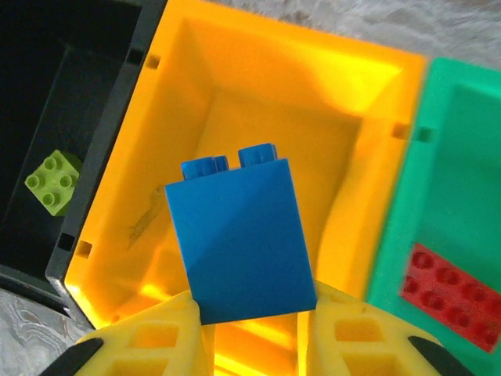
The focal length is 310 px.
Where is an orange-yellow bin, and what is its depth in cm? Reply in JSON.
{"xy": [233, 80], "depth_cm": 19.3}
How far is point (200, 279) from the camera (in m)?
0.078
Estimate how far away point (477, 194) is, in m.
0.191
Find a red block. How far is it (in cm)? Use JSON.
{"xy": [456, 299], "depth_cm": 16.9}
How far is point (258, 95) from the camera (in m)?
0.206
